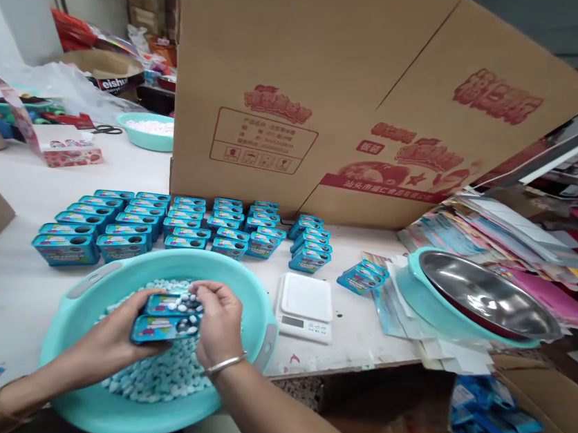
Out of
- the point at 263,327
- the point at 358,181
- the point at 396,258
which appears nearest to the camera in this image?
the point at 263,327

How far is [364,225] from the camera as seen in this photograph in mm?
927

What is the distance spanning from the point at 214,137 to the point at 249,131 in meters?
0.083

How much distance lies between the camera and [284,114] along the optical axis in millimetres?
471

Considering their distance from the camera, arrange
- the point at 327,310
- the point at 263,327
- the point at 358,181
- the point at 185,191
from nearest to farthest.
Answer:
the point at 263,327 < the point at 327,310 < the point at 185,191 < the point at 358,181

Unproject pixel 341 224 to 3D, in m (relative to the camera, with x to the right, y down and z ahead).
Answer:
(0.205, 0.040, 0.890)

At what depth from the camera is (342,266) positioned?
72.8 centimetres

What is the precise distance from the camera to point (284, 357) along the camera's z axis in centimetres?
42.6

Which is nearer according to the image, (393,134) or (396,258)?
(393,134)

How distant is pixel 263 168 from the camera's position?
0.585 m

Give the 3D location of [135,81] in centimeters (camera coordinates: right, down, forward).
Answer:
(-109.6, -127.9, 143.4)

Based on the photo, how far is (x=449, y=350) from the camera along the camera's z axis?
536 mm

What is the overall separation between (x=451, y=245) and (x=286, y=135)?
0.765 metres

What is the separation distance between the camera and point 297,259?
0.600 m

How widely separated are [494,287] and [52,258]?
40.89 inches

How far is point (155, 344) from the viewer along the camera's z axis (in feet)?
0.833

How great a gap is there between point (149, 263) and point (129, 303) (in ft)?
0.476

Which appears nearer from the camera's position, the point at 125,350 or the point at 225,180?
the point at 125,350

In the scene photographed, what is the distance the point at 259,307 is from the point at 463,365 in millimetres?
507

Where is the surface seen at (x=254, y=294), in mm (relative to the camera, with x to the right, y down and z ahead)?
(-70, 204, 419)

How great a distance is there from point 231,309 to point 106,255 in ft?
1.079

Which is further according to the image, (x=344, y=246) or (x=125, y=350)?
(x=344, y=246)

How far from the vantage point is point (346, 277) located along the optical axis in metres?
0.616
